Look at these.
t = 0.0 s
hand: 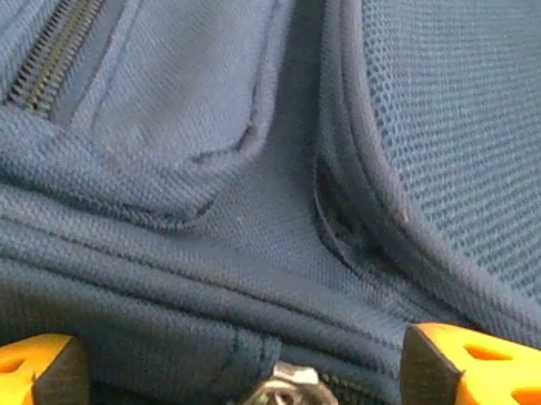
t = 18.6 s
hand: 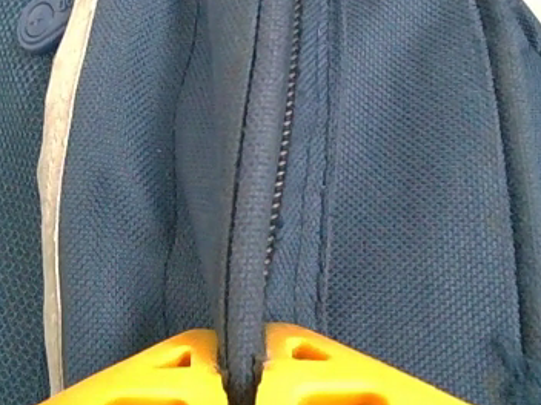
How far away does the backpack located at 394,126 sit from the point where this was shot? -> 11.8 centimeters.
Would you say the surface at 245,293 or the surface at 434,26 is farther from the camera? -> The surface at 434,26.
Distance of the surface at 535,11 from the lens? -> 31.0 centimeters.
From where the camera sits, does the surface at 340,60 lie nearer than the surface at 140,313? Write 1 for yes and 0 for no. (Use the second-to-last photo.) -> 0
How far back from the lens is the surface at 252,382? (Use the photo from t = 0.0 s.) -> 9.9 centimeters.
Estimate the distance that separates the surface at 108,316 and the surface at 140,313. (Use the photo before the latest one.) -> 0.5 centimeters.
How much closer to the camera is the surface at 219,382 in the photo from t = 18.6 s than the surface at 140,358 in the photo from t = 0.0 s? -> 2.1 centimeters.
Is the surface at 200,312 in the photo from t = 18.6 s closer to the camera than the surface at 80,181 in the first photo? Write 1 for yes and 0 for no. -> 0
